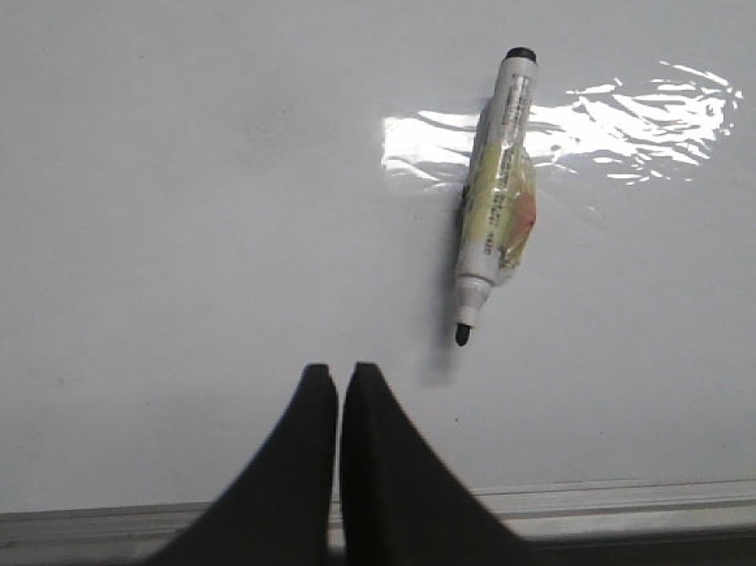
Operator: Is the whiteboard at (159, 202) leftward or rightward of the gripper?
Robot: left
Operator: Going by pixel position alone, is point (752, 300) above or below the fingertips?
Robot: above
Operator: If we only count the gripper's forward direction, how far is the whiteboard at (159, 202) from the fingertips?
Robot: 6.4 inches
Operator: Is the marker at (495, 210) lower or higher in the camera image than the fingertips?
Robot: higher
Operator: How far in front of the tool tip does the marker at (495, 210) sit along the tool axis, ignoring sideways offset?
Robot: 5.2 inches
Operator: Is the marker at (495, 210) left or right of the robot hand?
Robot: right
